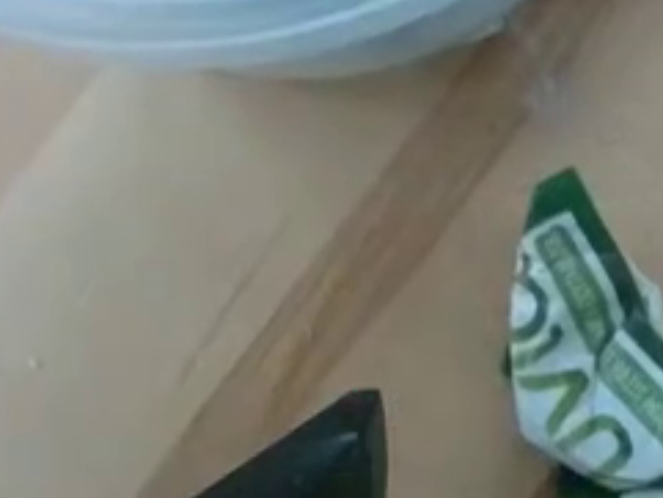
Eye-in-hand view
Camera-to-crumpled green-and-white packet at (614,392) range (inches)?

4.5in.

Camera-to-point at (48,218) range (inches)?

5.8in.

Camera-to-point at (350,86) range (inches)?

5.4in.

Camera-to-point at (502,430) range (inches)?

4.9in.

